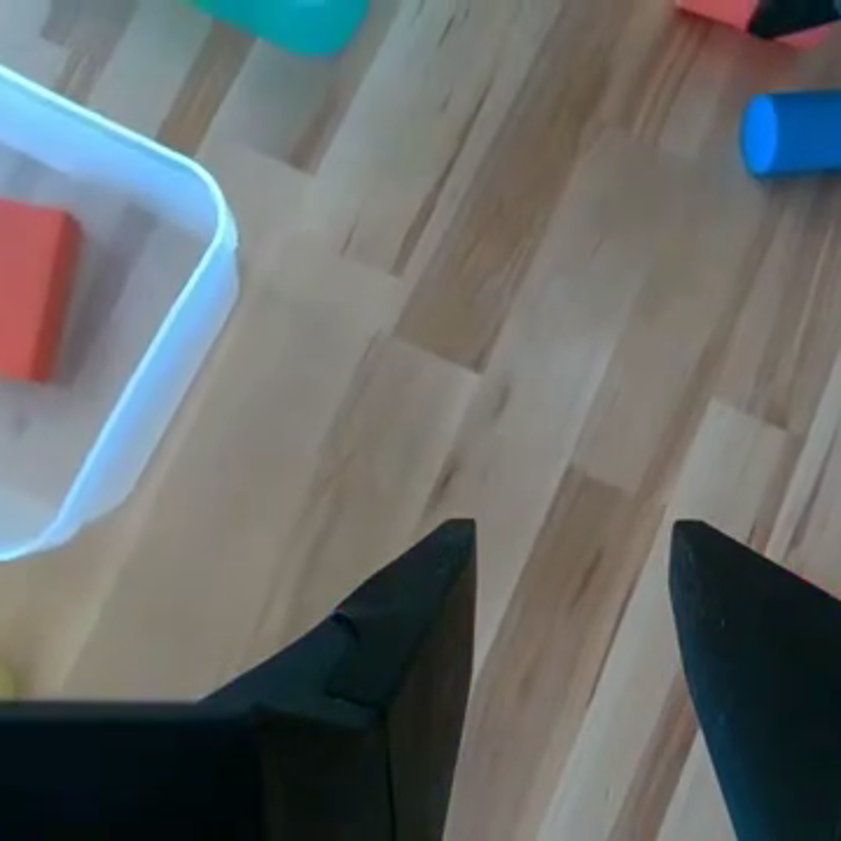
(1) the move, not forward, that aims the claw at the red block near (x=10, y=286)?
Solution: The move is 18.2 centimetres left and 1.4 centimetres up.
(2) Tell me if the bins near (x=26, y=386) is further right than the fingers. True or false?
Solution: False.
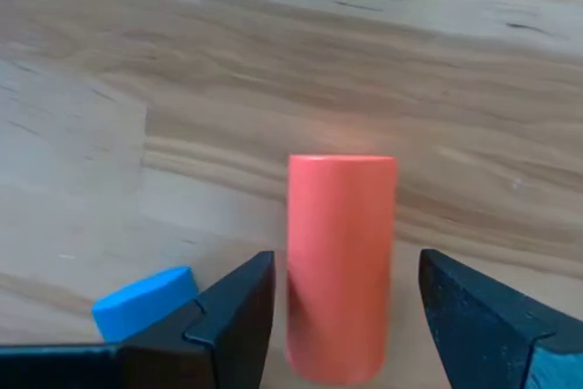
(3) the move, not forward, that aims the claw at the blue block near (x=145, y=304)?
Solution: The move is 6.2 centimetres left and 1.4 centimetres down.
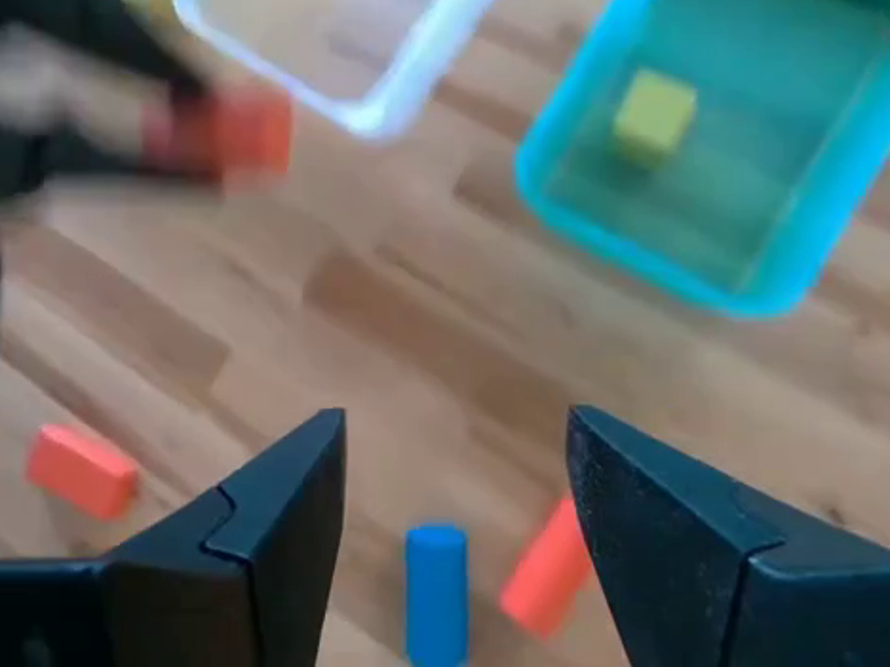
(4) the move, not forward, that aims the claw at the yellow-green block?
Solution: The move is 10.6 centimetres right and 4.8 centimetres up.
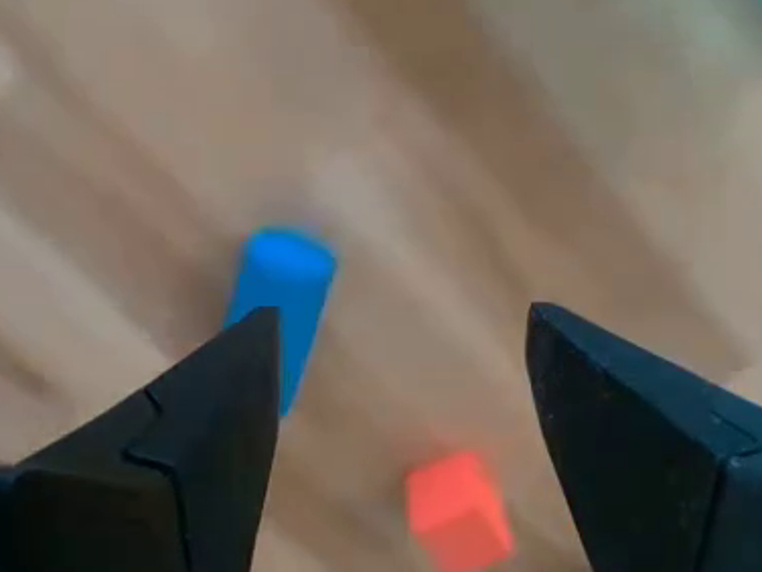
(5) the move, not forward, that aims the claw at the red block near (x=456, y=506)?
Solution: The move is 3.0 centimetres right and 13.0 centimetres down.
